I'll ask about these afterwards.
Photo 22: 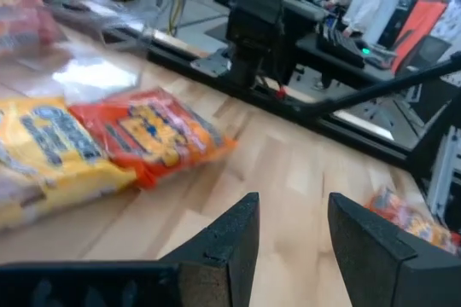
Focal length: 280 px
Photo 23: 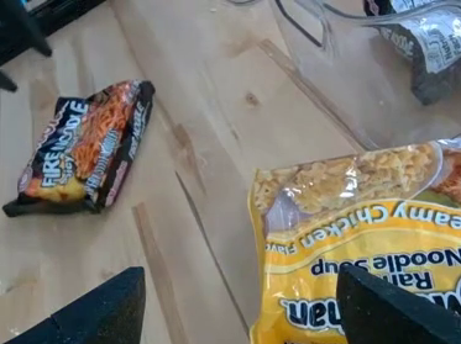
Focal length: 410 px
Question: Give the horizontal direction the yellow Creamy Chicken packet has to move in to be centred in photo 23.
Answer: left

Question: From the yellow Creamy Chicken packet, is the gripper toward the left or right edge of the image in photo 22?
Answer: right

